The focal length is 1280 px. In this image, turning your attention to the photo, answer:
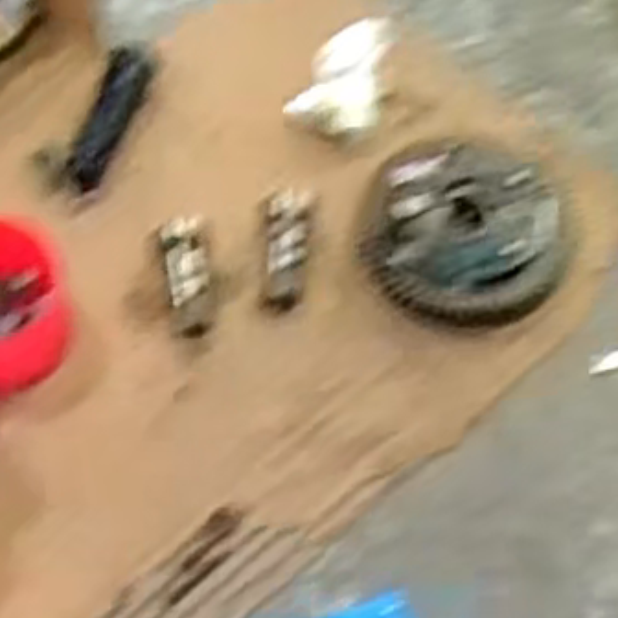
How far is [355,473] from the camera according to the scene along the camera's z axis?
552 mm

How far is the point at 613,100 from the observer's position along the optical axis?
0.664 metres

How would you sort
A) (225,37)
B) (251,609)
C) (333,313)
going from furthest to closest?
(225,37)
(333,313)
(251,609)

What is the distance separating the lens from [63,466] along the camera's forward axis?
561mm

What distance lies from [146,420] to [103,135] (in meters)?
0.154

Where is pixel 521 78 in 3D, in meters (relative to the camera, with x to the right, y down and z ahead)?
(0.110, -0.119, 0.666)

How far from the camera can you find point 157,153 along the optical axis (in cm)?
63.2

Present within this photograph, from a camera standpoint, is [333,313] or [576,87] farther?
[576,87]

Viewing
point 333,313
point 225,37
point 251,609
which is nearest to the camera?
point 251,609

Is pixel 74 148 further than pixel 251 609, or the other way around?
pixel 74 148

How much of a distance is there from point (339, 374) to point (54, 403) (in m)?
0.128

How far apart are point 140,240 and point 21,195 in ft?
0.227

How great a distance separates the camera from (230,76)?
2.134ft

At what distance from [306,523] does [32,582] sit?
11.9cm

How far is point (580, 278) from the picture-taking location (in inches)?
23.25

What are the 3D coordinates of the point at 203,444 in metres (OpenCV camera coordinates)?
(-0.047, 0.060, 0.562)

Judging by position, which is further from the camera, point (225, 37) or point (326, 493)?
point (225, 37)

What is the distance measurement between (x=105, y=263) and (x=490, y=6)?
0.250 m

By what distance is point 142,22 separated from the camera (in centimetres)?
70.6

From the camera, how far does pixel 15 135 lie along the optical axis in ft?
2.091

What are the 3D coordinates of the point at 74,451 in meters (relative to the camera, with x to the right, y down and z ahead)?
(-0.104, 0.063, 0.563)

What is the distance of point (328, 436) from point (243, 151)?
0.154 meters

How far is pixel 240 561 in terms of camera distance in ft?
1.746
